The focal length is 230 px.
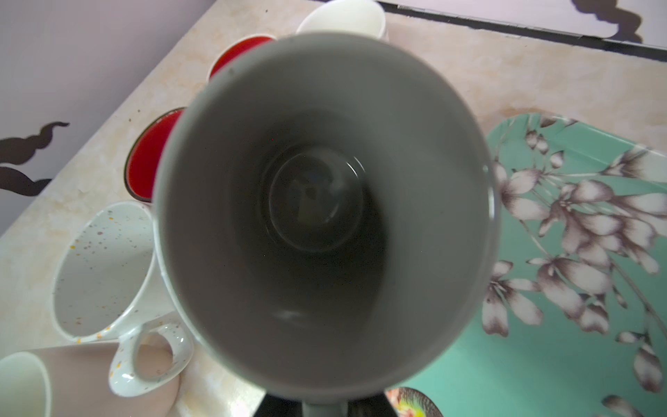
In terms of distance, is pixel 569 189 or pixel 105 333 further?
pixel 569 189

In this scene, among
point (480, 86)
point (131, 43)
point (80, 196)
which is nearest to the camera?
point (480, 86)

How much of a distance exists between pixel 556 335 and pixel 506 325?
2.9cm

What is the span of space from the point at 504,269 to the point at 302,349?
183 mm

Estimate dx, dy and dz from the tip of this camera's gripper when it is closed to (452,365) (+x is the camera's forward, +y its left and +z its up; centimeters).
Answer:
(7.3, -9.1, -6.0)

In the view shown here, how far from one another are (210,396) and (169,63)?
48.0 cm

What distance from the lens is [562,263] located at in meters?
0.173

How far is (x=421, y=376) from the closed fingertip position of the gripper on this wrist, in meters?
0.123

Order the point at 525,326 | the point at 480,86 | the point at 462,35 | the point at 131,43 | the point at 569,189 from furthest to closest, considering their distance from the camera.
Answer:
1. the point at 131,43
2. the point at 462,35
3. the point at 480,86
4. the point at 569,189
5. the point at 525,326

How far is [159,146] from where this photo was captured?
23.0 cm

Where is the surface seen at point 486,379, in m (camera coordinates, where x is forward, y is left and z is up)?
(0.161, -0.111, -0.115)

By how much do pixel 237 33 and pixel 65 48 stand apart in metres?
0.269

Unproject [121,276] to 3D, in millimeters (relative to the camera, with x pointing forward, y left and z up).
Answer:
(209, 181, -63)

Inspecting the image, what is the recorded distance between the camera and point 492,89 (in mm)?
242

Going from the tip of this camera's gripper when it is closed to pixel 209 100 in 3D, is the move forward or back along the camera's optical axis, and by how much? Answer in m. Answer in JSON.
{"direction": "back", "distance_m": 0.038}

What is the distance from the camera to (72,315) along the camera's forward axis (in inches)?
6.38

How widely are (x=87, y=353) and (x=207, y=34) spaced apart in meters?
0.467

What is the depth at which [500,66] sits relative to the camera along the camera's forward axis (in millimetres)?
250

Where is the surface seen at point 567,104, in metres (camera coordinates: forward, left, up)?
(0.217, -0.227, 0.083)

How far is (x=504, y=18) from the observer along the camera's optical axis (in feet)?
0.932

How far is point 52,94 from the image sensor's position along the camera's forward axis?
38.3 centimetres

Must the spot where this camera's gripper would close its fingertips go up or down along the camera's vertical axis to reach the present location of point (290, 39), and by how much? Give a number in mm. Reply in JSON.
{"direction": "up", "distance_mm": 88}

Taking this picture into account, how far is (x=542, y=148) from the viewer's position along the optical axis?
0.671ft

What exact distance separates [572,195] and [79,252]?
0.392 metres

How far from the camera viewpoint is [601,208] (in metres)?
0.179

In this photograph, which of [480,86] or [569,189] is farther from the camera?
[480,86]

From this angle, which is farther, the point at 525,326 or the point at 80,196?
the point at 80,196
